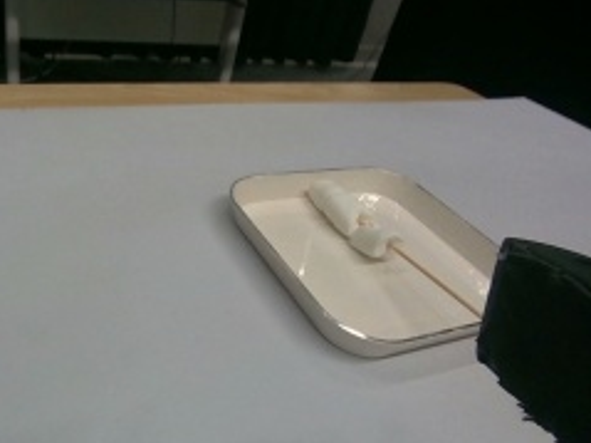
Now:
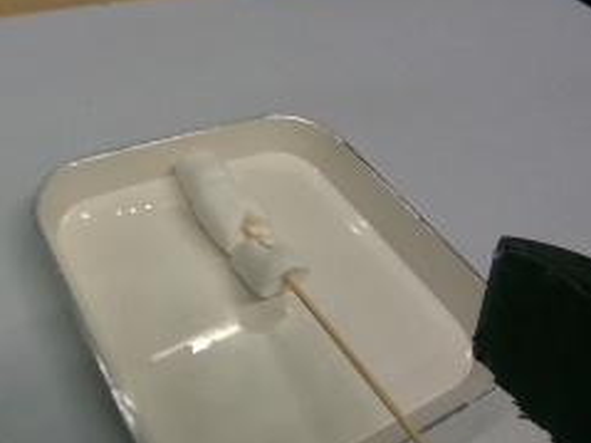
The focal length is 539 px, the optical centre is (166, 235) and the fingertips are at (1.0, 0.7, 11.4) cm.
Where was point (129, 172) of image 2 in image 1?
[279, 189]
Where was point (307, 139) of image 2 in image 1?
[392, 184]
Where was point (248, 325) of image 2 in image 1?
[364, 275]
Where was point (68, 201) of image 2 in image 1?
[245, 201]
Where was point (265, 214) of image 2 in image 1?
[372, 214]
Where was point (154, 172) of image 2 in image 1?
[294, 192]
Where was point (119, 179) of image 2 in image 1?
[273, 193]
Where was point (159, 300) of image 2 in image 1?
[307, 256]
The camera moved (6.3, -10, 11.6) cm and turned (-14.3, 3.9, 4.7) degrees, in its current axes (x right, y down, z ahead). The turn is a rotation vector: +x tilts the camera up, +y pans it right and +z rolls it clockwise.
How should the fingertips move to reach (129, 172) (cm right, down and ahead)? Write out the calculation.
Match in image 1: (279, 189)
Lens distortion: small
Without the rotation = (279, 189) rotated by (14.3, -3.9, -4.7) degrees = (236, 41)
Shift in y = 41 - 172 = -131 px
Pixels from centre = 41 - 235 = -194 px
Depth = (focal length * move down - pixels from centre * move ahead) / shift = (539 * (-10) - (-194) * 11.6) / (-131) = (-5390 - (-2250.4)) / (-131) = -3139.6 / (-131) = 24.0 cm
Right of the camera = (x - centre x) * depth / focal length = (129 - 166) * 24.0 / 539 = -1.6 cm
Down from the camera = (y - centre y) * depth / focal length = (172 - 235) * 24.0 / 539 = -2.8 cm
From the fingertips = (right, down, depth) - fingertips = (-1.6, -2.8, 24.0) - (1.0, 0.7, 11.4) = (-2.6, -3.5, 12.6) cm
Between the fingers? no
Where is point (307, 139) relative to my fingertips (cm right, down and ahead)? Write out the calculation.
Match in image 1: (392, 184)
Lens distortion: small
Without the rotation = (392, 184) rotated by (14.3, -3.9, -4.7) degrees = (351, 27)
Shift in y = 27 - 139 = -112 px
Pixels from centre = 27 - 235 = -208 px
Depth = (focal length * move down - pixels from centre * move ahead) / shift = (539 * (-10) - (-208) * 11.6) / (-112) = (-5390 - (-2412.8)) / (-112) = -2977.2 / (-112) = 26.6 cm
Right of the camera = (x - centre x) * depth / focal length = (307 - 166) * 26.6 / 539 = 7.0 cm
Down from the camera = (y - centre y) * depth / focal length = (139 - 235) * 26.6 / 539 = -4.7 cm
From the fingertips = (right, down, depth) - fingertips = (7.0, -4.7, 26.6) - (1.0, 0.7, 11.4) = (6.0, -5.4, 15.2) cm
Between the fingers? no
